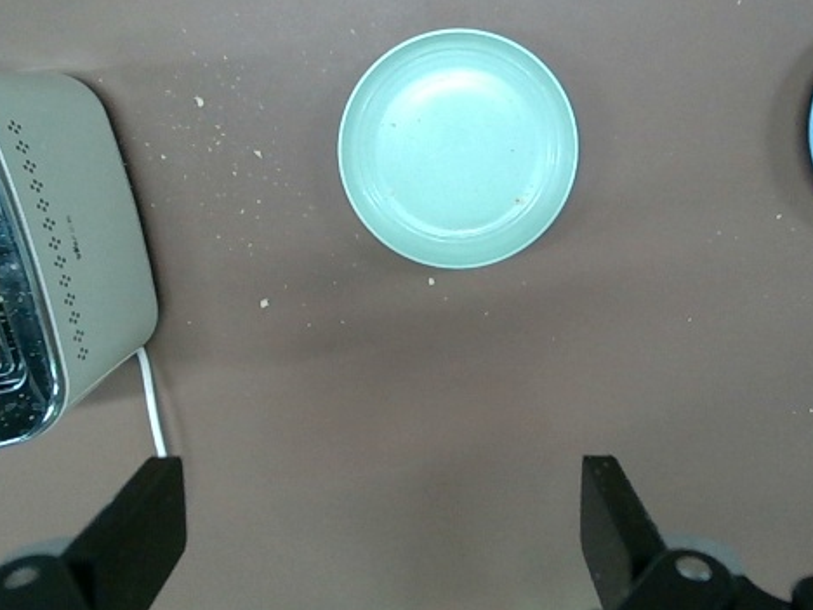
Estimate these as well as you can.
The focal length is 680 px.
Which side of centre would the toaster appear on in a copy of this photo wrongly mirrored left-to-right once, left or right?
Right.

Swinging the camera left or right would put the toaster farther from the centre of view. Which is it?
Right.

